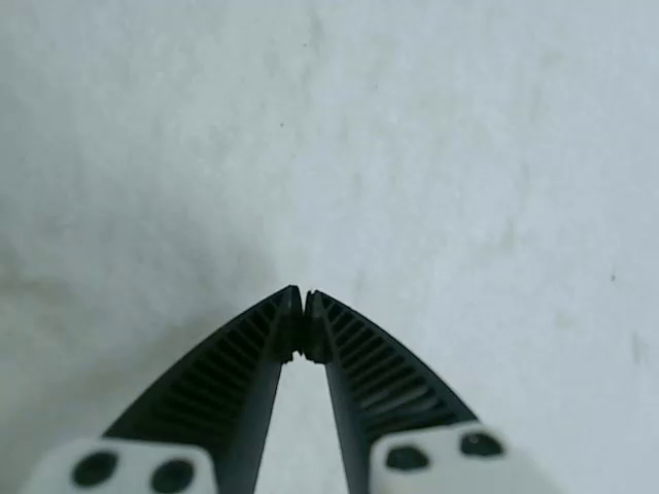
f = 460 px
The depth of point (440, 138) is 18.3 centimetres.
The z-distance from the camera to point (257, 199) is 15.6 centimetres.
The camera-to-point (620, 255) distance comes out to 22.7 centimetres.
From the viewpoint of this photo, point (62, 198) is 13.4 centimetres away.
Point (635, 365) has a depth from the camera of 23.3 centimetres.
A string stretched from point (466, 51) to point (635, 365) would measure 17.5 centimetres.
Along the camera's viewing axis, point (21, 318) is 13.0 centimetres out.
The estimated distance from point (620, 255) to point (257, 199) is 18.0 centimetres.
